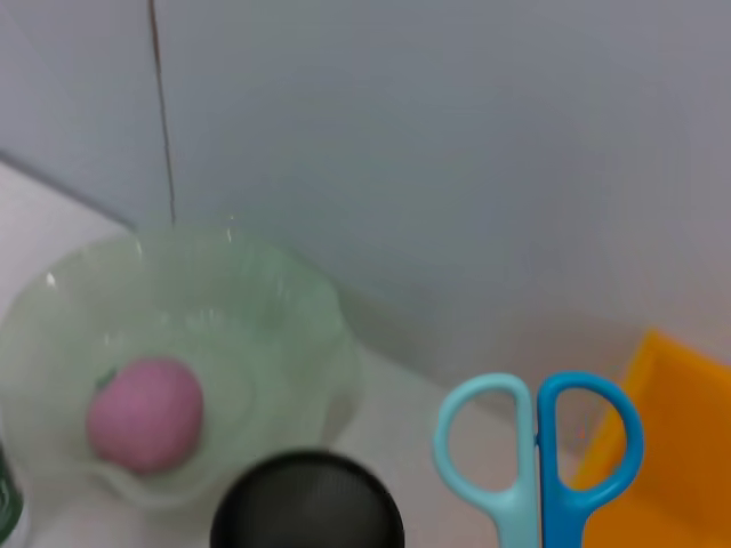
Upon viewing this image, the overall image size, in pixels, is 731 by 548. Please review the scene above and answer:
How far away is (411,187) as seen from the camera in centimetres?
41.3

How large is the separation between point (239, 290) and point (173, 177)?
0.337 feet

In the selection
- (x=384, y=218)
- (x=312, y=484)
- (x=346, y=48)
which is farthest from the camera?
(x=384, y=218)

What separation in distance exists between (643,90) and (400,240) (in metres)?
0.174

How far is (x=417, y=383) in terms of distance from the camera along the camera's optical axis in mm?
502

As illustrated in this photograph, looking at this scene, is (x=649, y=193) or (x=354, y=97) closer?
(x=649, y=193)

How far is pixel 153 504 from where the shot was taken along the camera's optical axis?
0.366m

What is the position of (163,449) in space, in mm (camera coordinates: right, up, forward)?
(-117, -97, 389)

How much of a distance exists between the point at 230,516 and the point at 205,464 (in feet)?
0.447

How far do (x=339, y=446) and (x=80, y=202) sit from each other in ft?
1.080

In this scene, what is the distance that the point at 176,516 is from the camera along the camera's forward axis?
1.328 feet

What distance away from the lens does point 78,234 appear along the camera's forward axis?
0.574m

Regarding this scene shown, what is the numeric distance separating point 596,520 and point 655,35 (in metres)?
0.287

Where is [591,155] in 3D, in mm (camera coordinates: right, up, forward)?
(109, 60, 347)

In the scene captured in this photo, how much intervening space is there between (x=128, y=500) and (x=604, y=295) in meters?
0.299

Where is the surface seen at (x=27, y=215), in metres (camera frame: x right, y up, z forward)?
(-0.289, 0.051, 0.585)

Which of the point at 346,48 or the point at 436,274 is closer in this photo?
the point at 346,48

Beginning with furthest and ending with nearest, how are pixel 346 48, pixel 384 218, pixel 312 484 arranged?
1. pixel 384 218
2. pixel 346 48
3. pixel 312 484

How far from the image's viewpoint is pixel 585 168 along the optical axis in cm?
35.2

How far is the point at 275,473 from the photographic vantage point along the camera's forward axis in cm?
32.1

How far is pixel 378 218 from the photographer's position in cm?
44.0

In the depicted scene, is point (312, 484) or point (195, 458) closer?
point (312, 484)

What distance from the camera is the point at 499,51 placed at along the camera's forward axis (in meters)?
0.340
